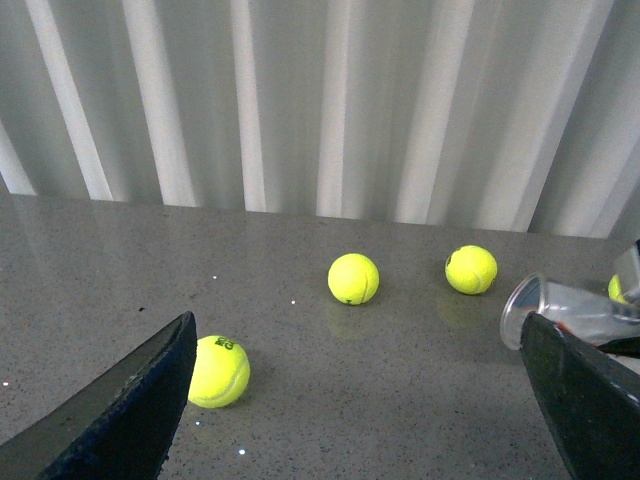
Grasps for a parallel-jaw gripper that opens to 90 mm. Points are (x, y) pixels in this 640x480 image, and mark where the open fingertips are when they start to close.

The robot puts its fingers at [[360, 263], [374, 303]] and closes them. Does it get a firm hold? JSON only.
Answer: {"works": true}

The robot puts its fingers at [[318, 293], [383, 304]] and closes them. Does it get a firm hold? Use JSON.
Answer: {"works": false, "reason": "misses"}

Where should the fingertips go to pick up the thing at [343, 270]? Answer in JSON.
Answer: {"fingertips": [[321, 278], [385, 283]]}

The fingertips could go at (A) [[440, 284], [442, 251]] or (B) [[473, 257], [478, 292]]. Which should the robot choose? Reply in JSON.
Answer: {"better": "B", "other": "slips"}

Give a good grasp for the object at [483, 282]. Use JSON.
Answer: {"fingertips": [[445, 257], [492, 286]]}

